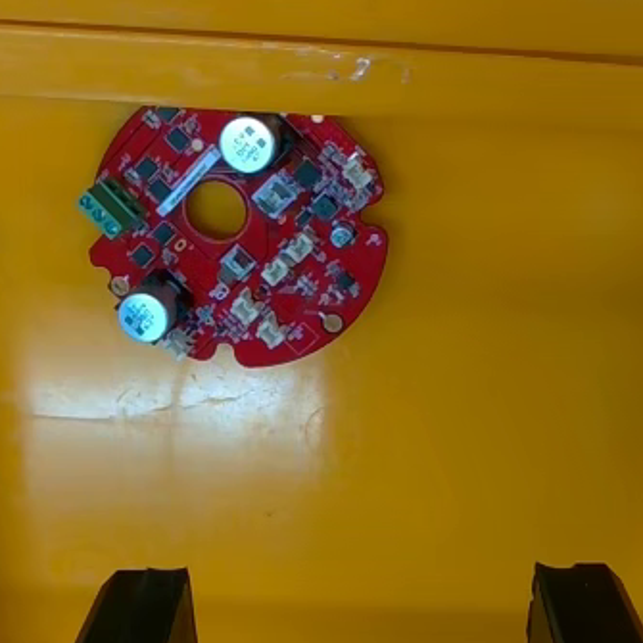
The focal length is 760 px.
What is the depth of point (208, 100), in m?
0.158
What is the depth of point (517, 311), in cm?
25.3
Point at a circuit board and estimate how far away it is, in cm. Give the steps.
Position in the image: (304, 260)
Edge pixels: (99, 229), (386, 247)
Apparent span = sqrt((386 - 99)^2 + (247 - 229)^2) = 288 px
Actual span: about 8.6 cm
Distance from the camera = focal length * actual span / apparent span = 760 * 8.6 / 288 = 22.7 cm
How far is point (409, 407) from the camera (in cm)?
27.0
